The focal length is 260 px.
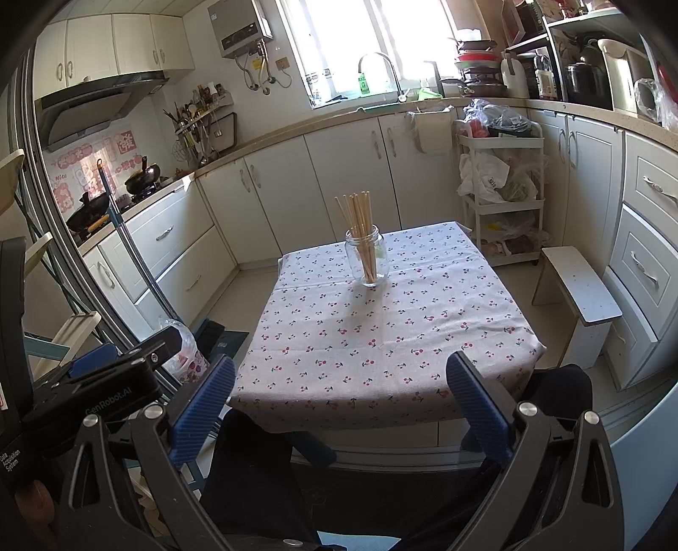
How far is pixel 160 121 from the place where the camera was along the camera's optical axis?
1.410m

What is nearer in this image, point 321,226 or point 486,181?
point 486,181

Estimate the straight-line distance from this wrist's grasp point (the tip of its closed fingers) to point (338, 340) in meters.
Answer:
0.334

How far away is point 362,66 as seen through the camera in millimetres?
1270

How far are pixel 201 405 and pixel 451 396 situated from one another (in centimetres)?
33.4

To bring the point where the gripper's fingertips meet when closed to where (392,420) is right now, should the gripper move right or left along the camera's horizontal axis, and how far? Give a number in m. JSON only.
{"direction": "right", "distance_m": 0.076}

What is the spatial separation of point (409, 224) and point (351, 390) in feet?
3.705

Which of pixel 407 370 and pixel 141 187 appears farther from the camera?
pixel 141 187

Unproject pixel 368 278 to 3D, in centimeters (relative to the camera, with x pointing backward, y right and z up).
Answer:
(-55.7, 6.0, 1.1)

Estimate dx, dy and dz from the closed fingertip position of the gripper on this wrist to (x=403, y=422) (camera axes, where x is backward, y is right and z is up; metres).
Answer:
(-0.219, 0.094, -0.174)

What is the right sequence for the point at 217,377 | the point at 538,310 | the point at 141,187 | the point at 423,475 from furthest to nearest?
the point at 141,187 → the point at 538,310 → the point at 423,475 → the point at 217,377

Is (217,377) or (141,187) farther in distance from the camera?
(141,187)

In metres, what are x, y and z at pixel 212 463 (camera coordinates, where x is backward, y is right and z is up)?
(-0.330, -0.221, -0.308)

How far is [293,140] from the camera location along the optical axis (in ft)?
3.770

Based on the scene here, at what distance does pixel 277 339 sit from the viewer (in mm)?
497

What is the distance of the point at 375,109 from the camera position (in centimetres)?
98.9

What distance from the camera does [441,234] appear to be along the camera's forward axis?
0.653 m

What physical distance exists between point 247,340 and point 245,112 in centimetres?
157.5

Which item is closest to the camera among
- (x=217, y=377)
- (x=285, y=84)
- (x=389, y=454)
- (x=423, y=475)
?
(x=217, y=377)

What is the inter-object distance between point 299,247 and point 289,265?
84.5 centimetres

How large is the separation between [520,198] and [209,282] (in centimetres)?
169.8

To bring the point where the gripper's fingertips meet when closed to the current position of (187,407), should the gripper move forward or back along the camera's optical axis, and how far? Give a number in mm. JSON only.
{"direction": "back", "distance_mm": 55}

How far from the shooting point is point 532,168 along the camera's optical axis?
0.803 meters

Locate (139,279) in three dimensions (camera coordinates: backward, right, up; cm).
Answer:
(-97.0, -95.8, 2.3)

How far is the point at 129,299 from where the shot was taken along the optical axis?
2.960 feet

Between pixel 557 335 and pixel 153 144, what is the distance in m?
2.716

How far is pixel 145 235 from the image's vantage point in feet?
3.307
